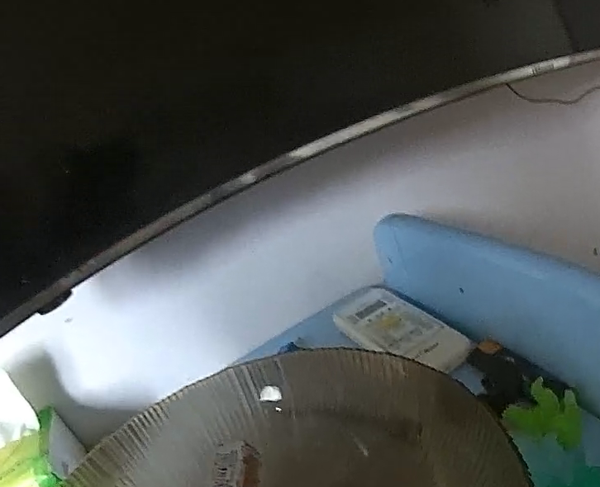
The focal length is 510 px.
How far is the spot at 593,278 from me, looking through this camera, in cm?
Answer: 23.4 cm.
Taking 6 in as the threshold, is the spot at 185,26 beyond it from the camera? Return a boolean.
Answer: True
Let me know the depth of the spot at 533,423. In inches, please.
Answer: 9.6 in.
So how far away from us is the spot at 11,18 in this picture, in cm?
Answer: 24.9 cm.
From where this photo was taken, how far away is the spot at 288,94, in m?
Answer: 0.318 m.
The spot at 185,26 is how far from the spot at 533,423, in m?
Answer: 0.301 m.
